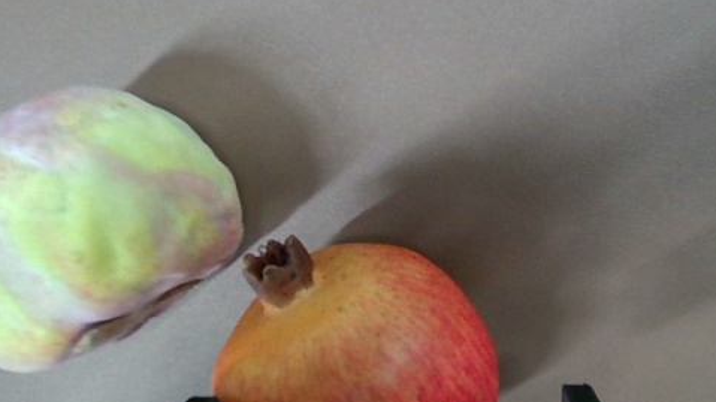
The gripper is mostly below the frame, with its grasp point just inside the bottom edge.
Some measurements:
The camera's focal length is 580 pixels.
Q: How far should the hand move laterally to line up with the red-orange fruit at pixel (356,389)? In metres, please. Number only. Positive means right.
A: -0.006
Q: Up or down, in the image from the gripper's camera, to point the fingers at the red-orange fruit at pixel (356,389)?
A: up
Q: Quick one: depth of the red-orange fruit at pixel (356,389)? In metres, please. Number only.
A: 0.131
